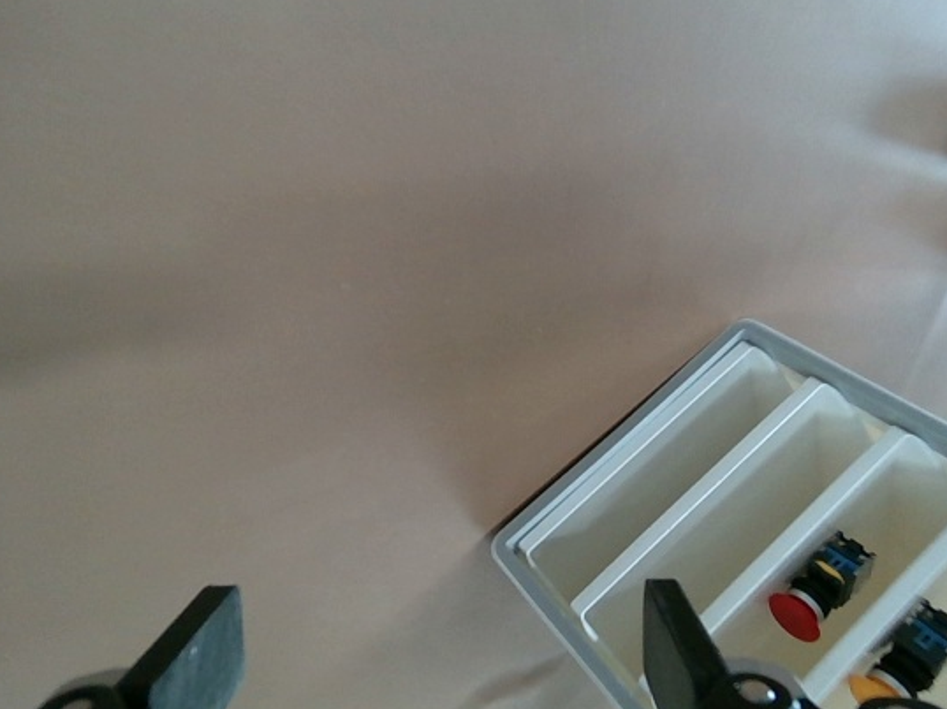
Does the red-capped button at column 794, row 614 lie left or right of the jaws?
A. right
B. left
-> A
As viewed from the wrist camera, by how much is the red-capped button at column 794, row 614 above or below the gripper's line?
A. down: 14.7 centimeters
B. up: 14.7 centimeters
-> A
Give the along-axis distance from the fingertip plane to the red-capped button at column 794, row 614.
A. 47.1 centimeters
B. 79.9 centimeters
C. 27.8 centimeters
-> C
